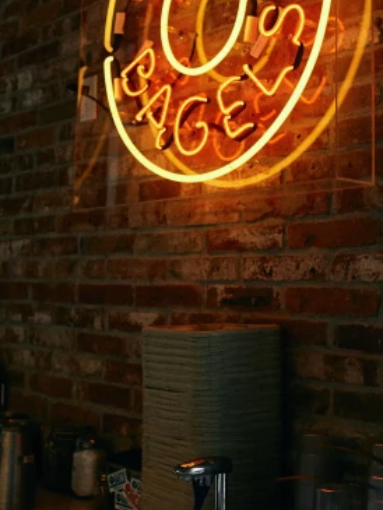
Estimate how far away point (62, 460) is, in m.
2.414
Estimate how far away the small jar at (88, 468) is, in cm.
232.2
